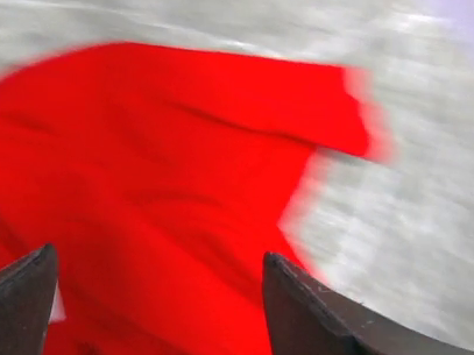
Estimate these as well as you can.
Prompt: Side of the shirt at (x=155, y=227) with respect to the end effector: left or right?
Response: Going by the photo, left.

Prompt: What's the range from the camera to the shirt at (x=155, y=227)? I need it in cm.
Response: The shirt at (x=155, y=227) sits about 32.0 cm away.

